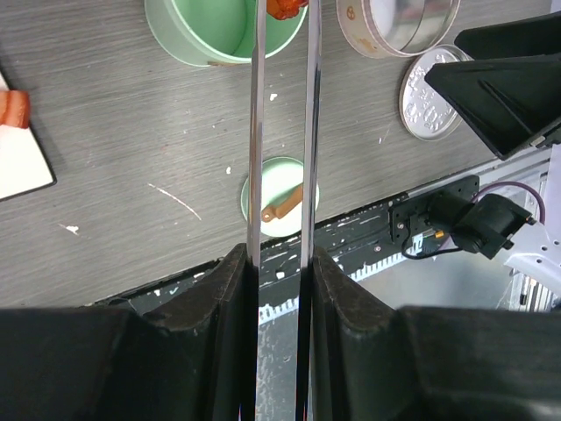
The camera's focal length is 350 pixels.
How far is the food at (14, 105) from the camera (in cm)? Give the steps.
Real span ≈ 3.1 cm
Edges: (14, 90), (14, 126)
Span in pixels = 126 − 90 = 36 px
Depth = focal length × real span / span in pixels = 350 × 3.1 / 36 = 30.1 cm
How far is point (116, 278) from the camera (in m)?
0.423
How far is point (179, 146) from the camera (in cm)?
40.0
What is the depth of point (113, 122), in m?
0.364
